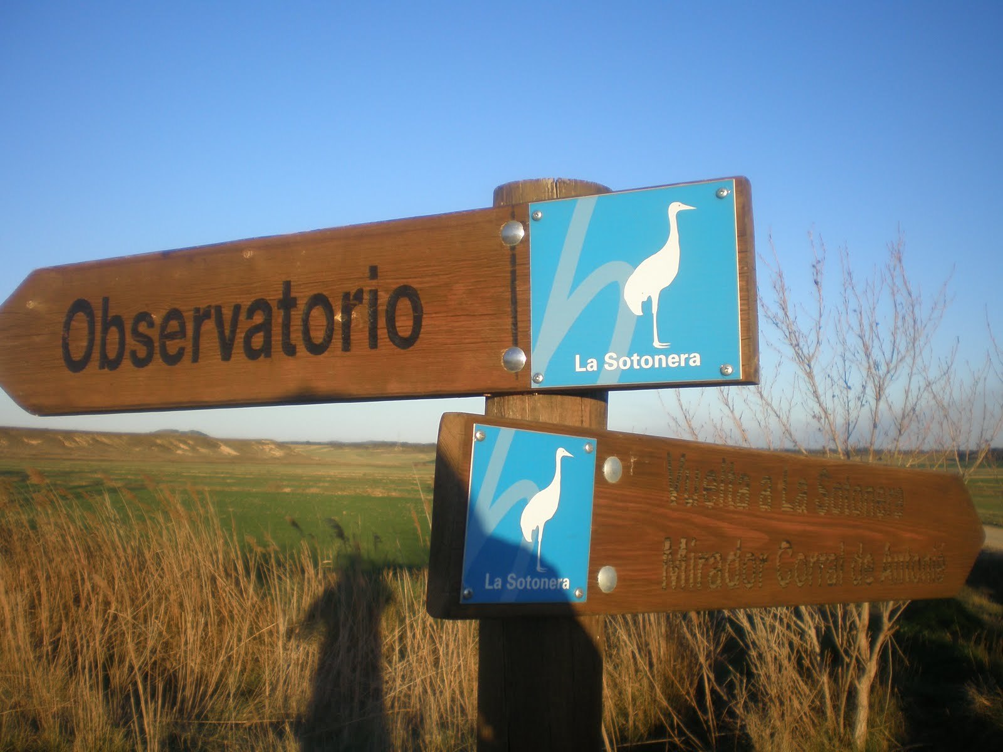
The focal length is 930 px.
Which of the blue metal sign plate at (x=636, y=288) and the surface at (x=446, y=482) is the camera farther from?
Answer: The blue metal sign plate at (x=636, y=288).
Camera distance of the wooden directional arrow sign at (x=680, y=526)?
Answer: 79.8 centimeters.
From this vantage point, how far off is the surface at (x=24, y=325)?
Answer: I'd say 108.6 centimeters.
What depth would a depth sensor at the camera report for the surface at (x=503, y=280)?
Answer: Its depth is about 87.6 centimeters.
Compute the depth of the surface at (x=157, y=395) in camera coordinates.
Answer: The surface at (x=157, y=395) sits about 99.9 centimeters away.
